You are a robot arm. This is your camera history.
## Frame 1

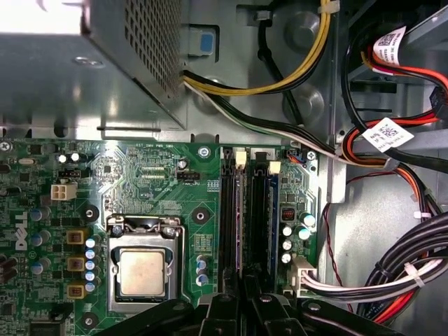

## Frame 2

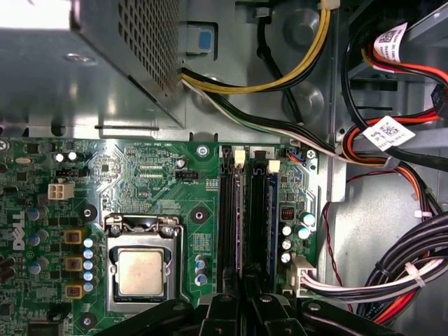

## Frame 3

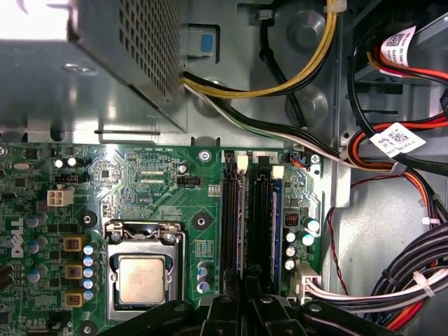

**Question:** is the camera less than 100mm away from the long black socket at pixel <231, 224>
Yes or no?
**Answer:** no

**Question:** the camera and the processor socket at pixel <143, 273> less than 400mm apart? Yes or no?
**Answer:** yes

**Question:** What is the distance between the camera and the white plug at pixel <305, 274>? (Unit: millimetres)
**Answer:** 166

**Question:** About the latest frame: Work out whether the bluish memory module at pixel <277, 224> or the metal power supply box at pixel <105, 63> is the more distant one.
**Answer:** bluish memory module

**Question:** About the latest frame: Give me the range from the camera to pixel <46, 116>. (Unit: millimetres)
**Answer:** 123

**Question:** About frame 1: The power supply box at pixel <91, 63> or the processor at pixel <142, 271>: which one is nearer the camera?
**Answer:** power supply box

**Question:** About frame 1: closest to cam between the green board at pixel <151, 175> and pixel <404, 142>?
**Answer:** pixel <404, 142>

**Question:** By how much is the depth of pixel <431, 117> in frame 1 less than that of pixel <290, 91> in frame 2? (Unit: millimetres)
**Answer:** 71

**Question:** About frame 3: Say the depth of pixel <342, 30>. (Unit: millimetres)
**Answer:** 190

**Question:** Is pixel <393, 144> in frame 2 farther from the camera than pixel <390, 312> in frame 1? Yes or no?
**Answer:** no

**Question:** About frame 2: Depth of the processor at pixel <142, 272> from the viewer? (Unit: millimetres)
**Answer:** 184

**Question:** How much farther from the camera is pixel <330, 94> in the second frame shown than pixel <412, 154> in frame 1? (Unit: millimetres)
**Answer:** 72

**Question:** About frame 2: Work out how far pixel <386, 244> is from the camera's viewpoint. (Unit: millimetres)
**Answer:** 211

